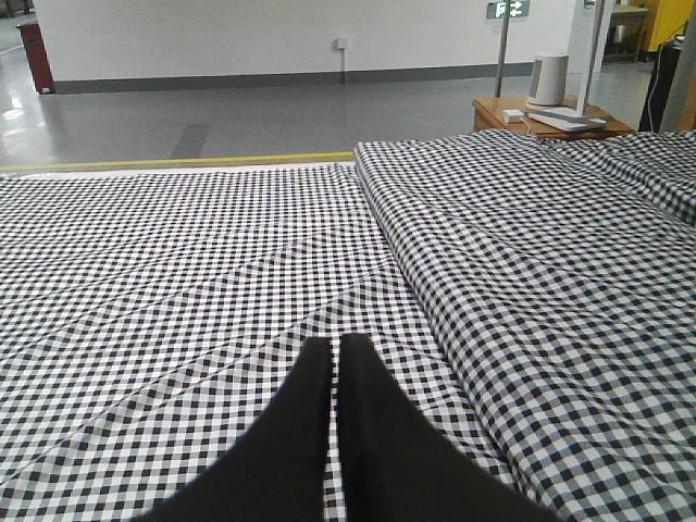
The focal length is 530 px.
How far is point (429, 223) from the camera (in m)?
1.005
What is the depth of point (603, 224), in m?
0.949
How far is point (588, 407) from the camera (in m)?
0.579
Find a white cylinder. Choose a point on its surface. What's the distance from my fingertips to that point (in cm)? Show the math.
Where the fingertips would meet: pixel (339, 372), depth ≈ 12.0 cm
White cylinder: pixel (547, 91), depth ≈ 191.5 cm
Ahead = object depth - fingertip depth = 191.5 - 12.0 = 179.5 cm
Right of the fingertips ≈ 74.2 cm
Down from the fingertips ≈ -55.4 cm
Straight-line distance = sqrt(ahead^2 + right^2 + down^2) = sqrt(179.5^2 + 74.2^2 + (-55.4)^2) = 202.0 cm
